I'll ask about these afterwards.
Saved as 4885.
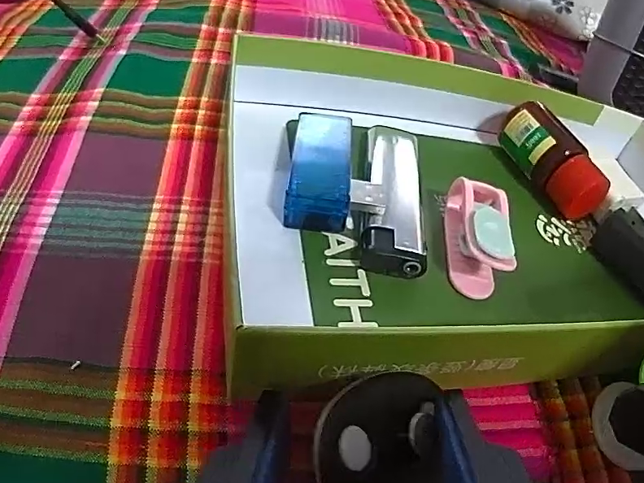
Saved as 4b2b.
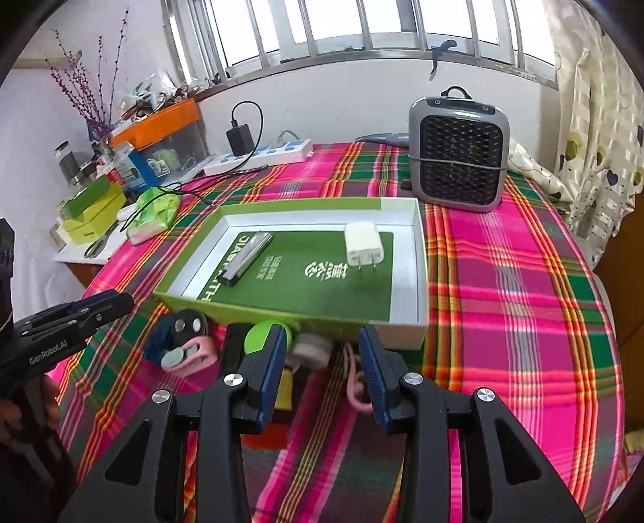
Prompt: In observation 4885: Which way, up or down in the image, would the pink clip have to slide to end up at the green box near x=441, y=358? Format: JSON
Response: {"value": "down"}

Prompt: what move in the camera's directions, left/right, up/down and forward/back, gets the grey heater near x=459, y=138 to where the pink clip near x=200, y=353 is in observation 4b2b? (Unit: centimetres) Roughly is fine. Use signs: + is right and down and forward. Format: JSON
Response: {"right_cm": -23, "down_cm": 20, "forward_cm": -3}

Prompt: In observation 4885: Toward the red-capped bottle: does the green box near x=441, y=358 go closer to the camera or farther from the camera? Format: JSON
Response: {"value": "farther"}

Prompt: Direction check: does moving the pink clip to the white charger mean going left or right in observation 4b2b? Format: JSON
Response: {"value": "right"}

